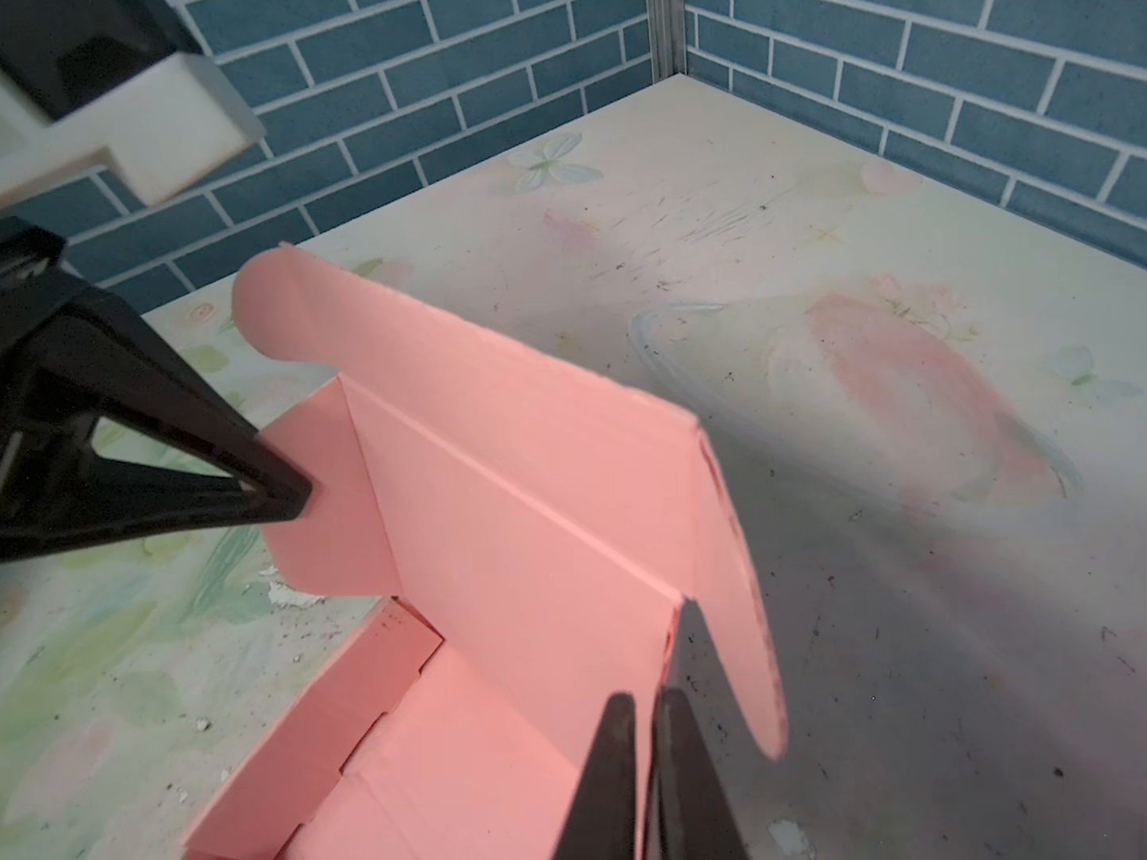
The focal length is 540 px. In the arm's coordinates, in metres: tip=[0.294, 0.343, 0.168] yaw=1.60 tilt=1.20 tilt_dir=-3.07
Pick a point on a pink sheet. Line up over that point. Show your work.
Pink sheet: pixel (521, 496)
Spot straight below the gripper: (679, 838)
Offset right in the picture ~ -0.027 m
Offset up in the picture ~ 0.048 m
Picture right, in the arm's axes = (cos(yaw), sin(yaw)) = (cos(1.60), sin(1.60)) = (-0.029, 1.000)
Picture up, in the arm's axes = (-sin(yaw), cos(yaw)) = (-1.000, -0.029)
Move = offset right * picture right + offset up * picture up = -0.027 * (-0.029, 1.000) + 0.048 * (-1.000, -0.029) = (-0.047, -0.028) m
New position = tip + move = (0.294, 0.343) + (-0.047, -0.028) = (0.247, 0.315) m
Distance to move = sqrt((-0.047)**2 + (-0.028)**2) = 0.055 m
Lined up before the move (within 0.02 m)? 0.055 >= 0.02, so no
